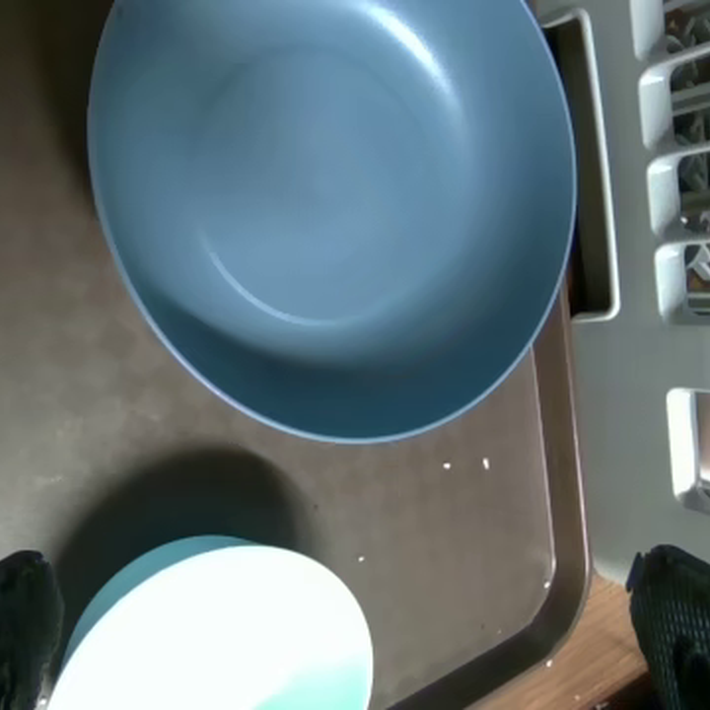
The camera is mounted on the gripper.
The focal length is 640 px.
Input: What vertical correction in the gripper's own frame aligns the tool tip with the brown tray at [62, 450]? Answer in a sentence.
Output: You'd move 2.4 inches down.
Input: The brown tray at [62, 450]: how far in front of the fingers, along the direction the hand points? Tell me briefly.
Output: Roughly 4.9 inches ahead of the tips.
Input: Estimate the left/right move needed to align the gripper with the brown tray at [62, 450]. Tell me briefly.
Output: Looks like 4.0 inches to the left.
